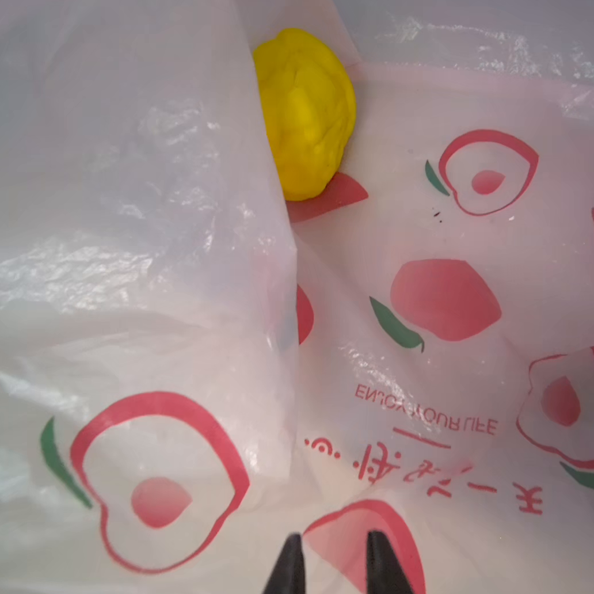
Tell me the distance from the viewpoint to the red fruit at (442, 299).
20.9 centimetres.
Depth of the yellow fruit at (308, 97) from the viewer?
20.7 centimetres.
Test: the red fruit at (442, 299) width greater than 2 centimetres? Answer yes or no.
Yes.
